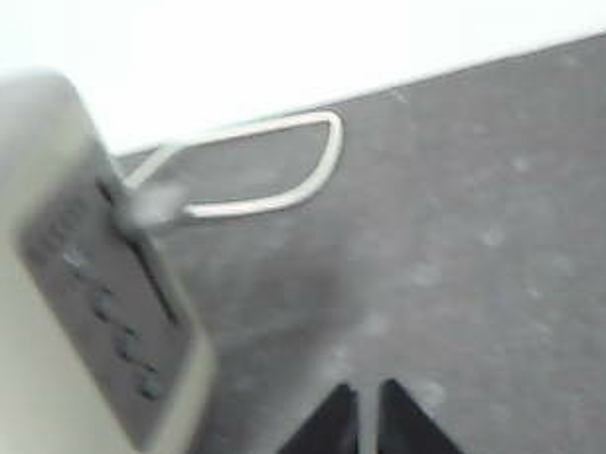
How far is it from the spot at pixel (324, 152) over to the spot at pixel (360, 356)? Give it in inches. Round it. Digits only.

11

which one is more distant the spot at pixel (348, 431) or the spot at pixel (360, 356)

spot at pixel (360, 356)

What depth would a depth sensor at the camera report for the spot at pixel (89, 83)? Give it in inches. Round it. Digits only.

33

Tell me how far into the scene the spot at pixel (89, 411) sits, measured from the camera. Give it in inches. Round it. Digits only.

14

Let me know the depth of the spot at pixel (324, 152). Give it in inches. Round it. Digits only.

28

Which lies at the greater depth: the spot at pixel (595, 326) or the spot at pixel (528, 229)?

spot at pixel (528, 229)

